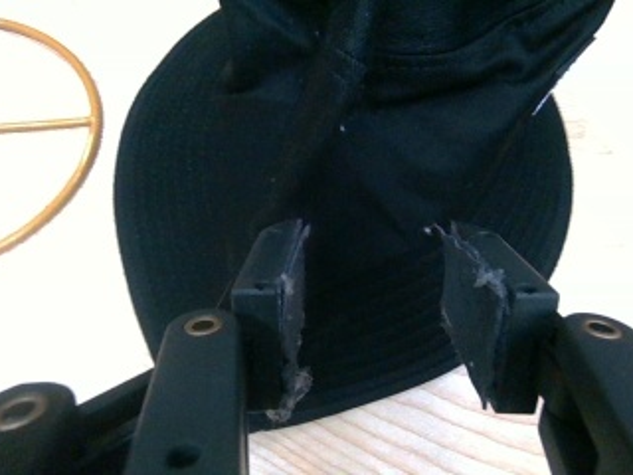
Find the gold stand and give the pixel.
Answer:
(x=2, y=127)
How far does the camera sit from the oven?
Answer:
Not visible.
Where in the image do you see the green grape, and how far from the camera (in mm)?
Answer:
Green grape not found.
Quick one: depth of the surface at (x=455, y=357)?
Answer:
208 millimetres.
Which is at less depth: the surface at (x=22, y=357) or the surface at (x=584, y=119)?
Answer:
The surface at (x=22, y=357).
